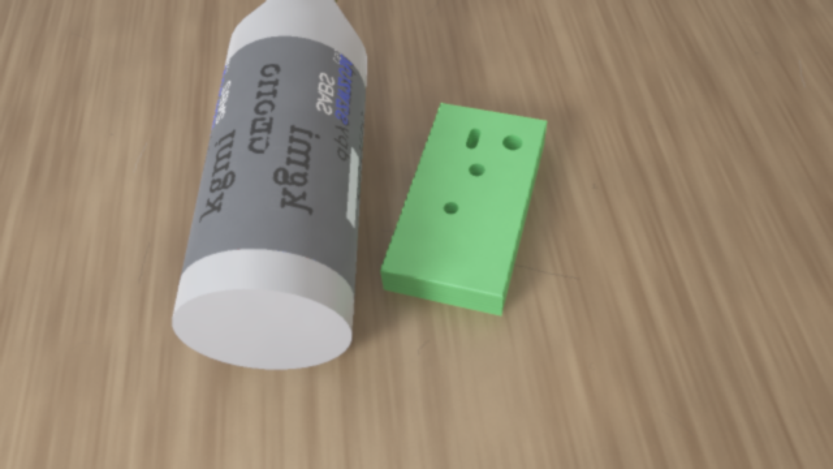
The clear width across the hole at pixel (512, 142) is 0.9 cm.
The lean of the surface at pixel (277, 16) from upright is 85 deg.
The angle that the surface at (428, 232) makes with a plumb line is 90 deg.
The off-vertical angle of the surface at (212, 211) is 59 deg.
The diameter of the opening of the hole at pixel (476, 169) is 0.7 cm.
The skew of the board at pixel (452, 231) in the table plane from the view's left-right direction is 74 deg.
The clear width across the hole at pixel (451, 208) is 0.6 cm.
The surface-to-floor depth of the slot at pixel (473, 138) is 0.9 cm.
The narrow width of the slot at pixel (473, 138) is 0.5 cm.
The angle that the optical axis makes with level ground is 56 deg.
